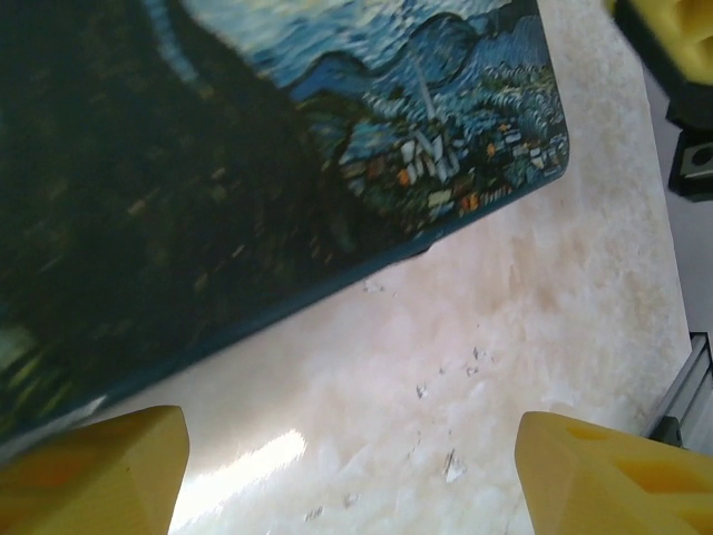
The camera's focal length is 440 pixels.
### Ranking point 575,390 and point 182,392 by distance from the camera, which comes out farther?
Point 575,390

### Find the depth of point 476,268. [inches]
9.1 inches

### Judging by depth only, is point 398,139 nearer to the viewer than point 142,340? Answer yes or no.
No

### Say which is more distant from the camera: point 710,106 or point 619,333.
Point 619,333

